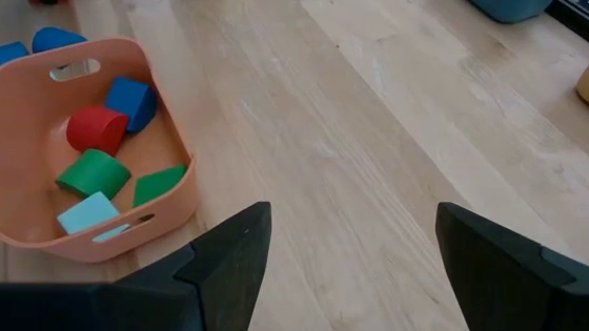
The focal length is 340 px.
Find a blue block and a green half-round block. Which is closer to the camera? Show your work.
Blue block: pixel (131, 97), depth ≈ 26.7 cm
Green half-round block: pixel (96, 173), depth ≈ 23.3 cm
Comparison: 23.3 < 26.7
Answer: green half-round block
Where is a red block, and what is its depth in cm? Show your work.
Location: (96, 126)
Edge pixels: (90, 147), (103, 106)
Size in the image = √((103 - 90)² + (147 - 106)²) = 43 px
Physical size ≈ 3.2 cm
Distance = focal length × physical size / size in the image = 340 × 3.2 / 43 = 25.3 cm
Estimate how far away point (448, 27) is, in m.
0.409
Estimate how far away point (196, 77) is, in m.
0.325
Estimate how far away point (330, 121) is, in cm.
30.8
